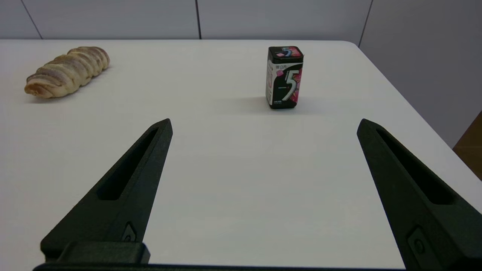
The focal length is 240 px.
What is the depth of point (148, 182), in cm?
9.6
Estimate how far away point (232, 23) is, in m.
0.585
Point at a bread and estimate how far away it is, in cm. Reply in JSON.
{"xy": [66, 73], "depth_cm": 38.3}
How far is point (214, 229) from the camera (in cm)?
21.4
